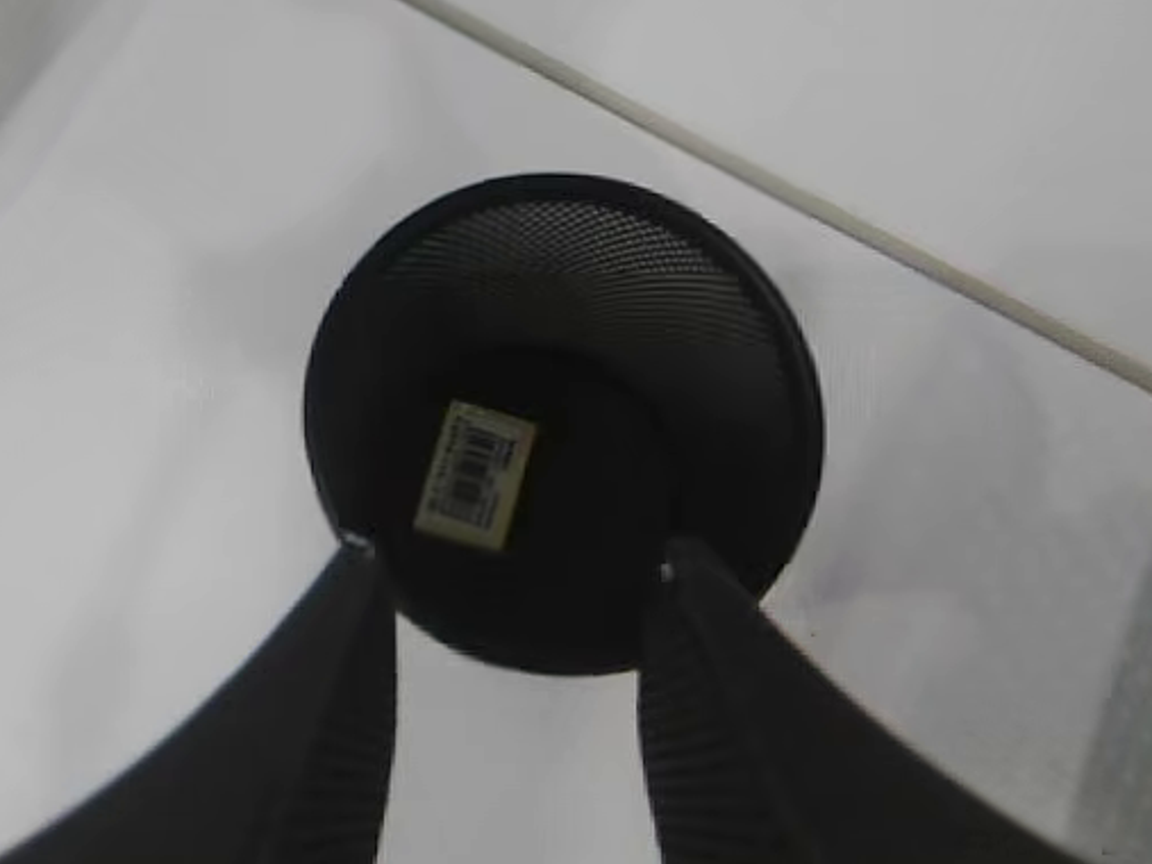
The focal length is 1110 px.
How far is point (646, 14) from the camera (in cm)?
31.6
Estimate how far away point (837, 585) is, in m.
0.272
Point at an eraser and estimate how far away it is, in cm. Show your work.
Position in the image: (478, 469)
Edge pixels: (457, 541), (493, 410)
Size in pixels = √((493 - 457)² + (541 - 410)²) = 136 px
Actual size ≈ 3.2 cm
Distance = focal length × actual size / size in pixels = 1110 × 3.2 / 136 = 26.1 cm
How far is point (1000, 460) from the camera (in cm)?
28.3
